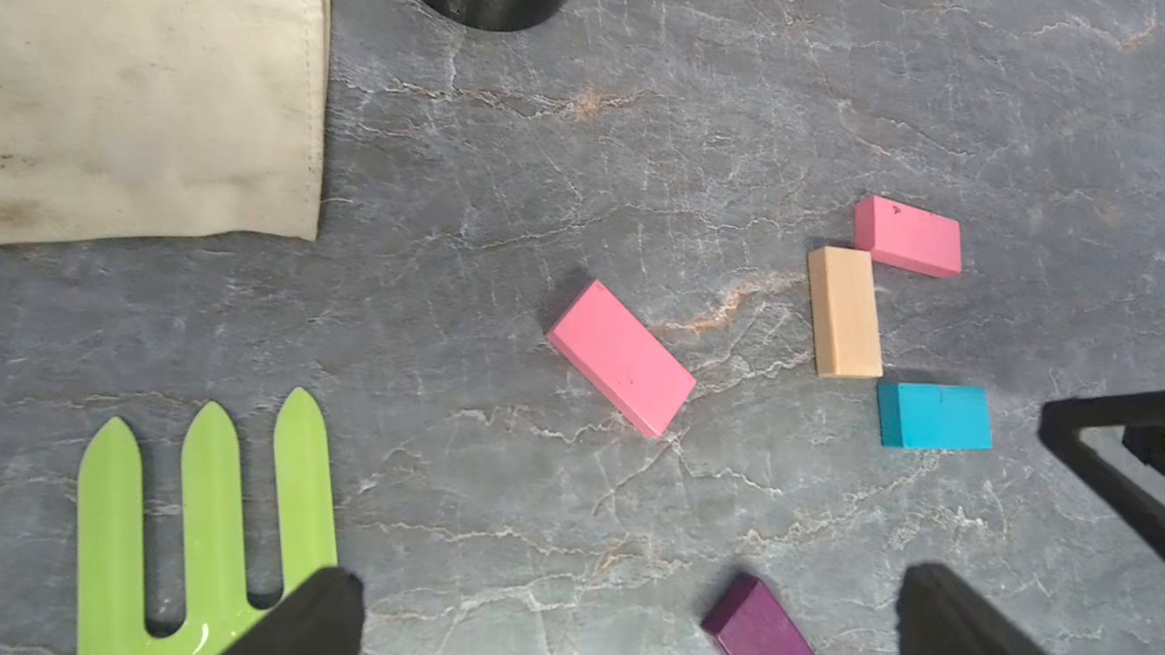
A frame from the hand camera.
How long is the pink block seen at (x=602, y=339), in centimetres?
6.0 centimetres
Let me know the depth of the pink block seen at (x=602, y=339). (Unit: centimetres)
23.9 centimetres
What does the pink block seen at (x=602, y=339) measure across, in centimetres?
3.1 centimetres
